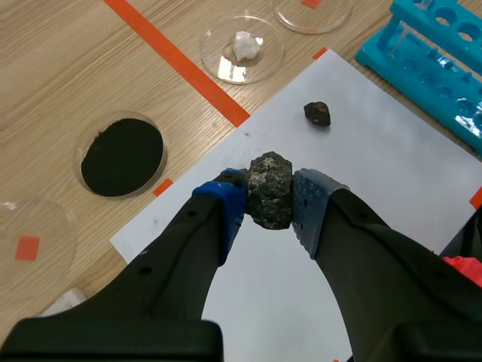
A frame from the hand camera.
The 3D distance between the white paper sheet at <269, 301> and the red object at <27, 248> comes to 223 millimeters.
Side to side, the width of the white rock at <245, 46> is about 26 millimeters.
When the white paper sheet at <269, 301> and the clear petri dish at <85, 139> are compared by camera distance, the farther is the clear petri dish.
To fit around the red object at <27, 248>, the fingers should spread 20 millimeters.
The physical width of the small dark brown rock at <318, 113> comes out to 22 millimeters.
